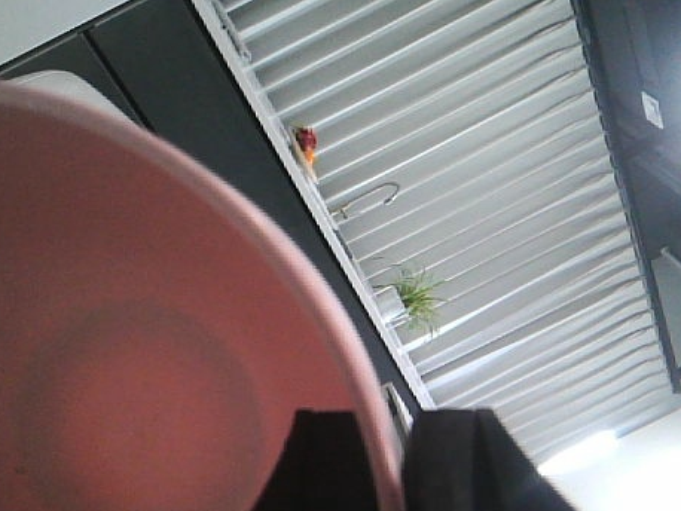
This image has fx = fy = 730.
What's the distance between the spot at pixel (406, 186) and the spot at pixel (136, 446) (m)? 4.014 m.
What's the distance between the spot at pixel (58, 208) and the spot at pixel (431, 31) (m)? 3.910 m.
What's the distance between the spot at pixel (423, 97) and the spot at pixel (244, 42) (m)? 0.999 m.
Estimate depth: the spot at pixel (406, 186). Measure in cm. 413.6 cm.
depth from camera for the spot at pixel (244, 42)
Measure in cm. 356.9 cm.
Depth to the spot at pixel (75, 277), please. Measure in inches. 6.2 in.
